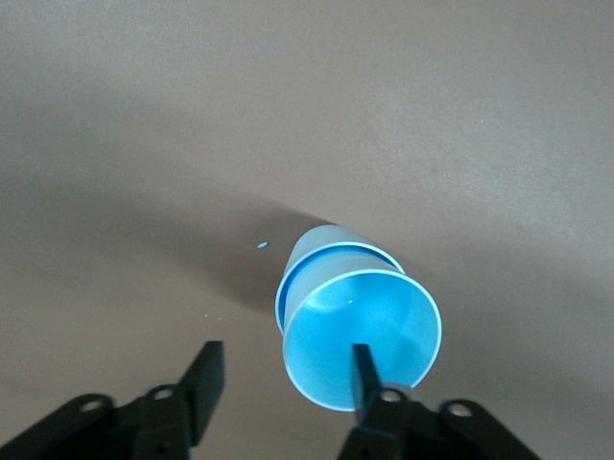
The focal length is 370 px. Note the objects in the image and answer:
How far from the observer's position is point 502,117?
10.38 inches

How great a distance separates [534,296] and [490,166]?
118 millimetres

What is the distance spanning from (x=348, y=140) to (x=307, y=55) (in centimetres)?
6.2

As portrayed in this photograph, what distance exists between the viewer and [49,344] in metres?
0.29

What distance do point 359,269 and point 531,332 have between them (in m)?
0.22

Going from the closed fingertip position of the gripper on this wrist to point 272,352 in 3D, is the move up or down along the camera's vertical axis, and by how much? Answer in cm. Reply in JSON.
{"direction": "down", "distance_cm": 3.4}

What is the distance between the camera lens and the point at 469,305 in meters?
0.30

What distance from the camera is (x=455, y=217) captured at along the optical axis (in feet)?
0.92

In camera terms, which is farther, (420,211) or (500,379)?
(500,379)

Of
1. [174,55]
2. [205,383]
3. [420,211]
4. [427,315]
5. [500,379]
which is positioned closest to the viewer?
[205,383]

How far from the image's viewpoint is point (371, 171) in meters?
0.27

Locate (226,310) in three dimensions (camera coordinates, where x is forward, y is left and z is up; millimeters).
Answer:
(289, 65, -59)

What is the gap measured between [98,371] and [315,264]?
0.21 meters

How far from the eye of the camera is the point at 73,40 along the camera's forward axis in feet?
0.77

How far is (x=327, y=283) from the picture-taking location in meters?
0.18

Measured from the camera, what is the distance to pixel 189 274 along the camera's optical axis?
0.28 meters

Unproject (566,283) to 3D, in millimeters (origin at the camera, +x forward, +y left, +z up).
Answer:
(302, -210, -40)

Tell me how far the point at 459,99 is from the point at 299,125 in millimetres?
113

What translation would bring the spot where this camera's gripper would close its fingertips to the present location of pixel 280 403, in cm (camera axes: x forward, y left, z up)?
(15.0, 1.5, -8.2)

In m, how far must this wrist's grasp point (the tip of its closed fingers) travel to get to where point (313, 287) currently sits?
0.04

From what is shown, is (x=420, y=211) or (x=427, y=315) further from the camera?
(x=420, y=211)

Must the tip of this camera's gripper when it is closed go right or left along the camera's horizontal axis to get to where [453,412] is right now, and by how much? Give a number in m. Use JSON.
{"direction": "right", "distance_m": 0.051}

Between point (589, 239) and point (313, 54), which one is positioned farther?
point (589, 239)

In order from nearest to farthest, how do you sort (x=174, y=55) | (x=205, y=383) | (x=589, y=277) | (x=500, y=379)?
(x=205, y=383)
(x=174, y=55)
(x=589, y=277)
(x=500, y=379)

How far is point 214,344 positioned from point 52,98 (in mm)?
206

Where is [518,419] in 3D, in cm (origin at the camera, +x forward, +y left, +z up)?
(33.5, -18.9, -16.8)

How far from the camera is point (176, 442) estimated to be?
8.6 centimetres
